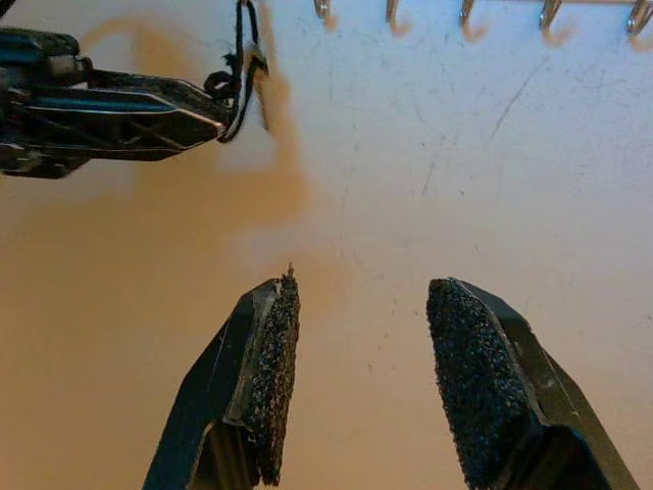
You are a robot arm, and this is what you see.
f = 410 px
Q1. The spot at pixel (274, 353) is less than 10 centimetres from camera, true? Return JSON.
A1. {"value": true}

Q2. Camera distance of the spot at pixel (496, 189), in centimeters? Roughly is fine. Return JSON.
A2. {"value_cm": 25}

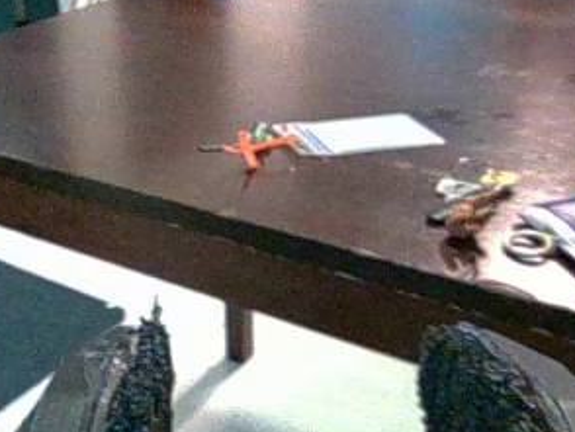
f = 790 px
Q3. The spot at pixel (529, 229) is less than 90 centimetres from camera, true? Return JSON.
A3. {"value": true}

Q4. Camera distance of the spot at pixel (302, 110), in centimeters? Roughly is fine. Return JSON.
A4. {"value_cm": 58}

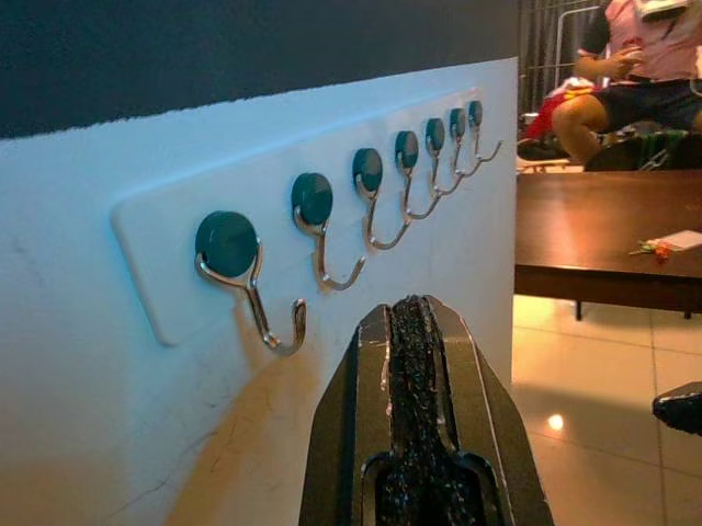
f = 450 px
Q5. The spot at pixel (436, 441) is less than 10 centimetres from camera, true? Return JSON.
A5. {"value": true}

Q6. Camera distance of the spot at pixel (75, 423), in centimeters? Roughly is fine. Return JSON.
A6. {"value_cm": 9}

